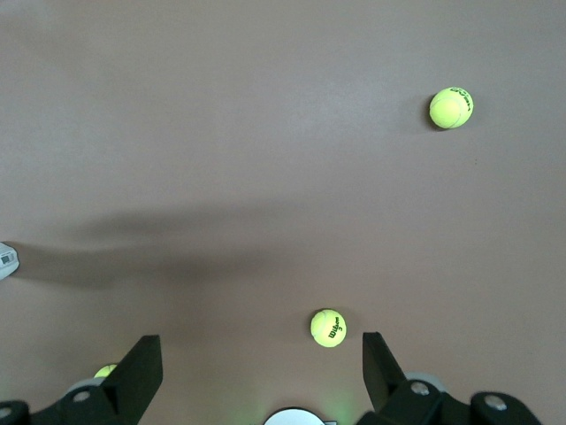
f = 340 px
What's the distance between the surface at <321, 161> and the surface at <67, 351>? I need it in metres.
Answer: They're about 0.657m apart.
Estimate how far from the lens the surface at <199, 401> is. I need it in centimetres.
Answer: Maybe 72.5cm.
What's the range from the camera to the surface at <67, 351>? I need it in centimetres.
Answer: Approximately 71.4cm.
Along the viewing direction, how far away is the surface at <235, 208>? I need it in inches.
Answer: 25.4in.
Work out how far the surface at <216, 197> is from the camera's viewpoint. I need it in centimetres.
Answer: Estimated at 64.1cm.
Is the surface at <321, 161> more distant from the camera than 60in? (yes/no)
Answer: no
